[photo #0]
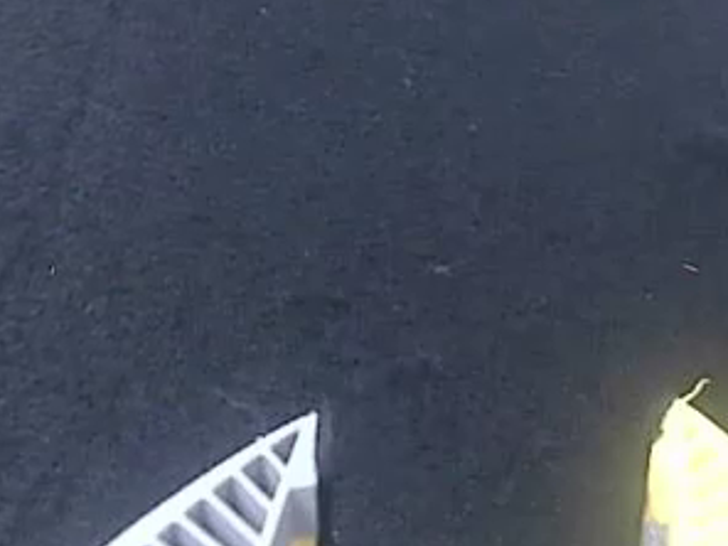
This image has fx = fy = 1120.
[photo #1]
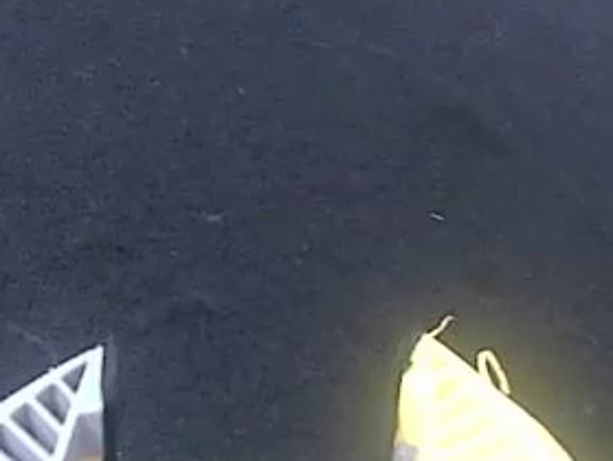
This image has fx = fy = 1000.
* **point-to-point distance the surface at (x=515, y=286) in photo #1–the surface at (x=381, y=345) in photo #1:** 5 centimetres
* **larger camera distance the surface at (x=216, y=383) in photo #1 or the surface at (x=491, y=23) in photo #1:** the surface at (x=491, y=23) in photo #1
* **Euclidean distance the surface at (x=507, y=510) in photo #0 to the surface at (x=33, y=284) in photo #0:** 13 centimetres
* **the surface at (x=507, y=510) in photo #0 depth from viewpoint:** 24 centimetres
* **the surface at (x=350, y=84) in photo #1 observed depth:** 34 centimetres
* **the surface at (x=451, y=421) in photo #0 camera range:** 26 centimetres
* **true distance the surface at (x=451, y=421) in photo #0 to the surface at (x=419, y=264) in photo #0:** 5 centimetres
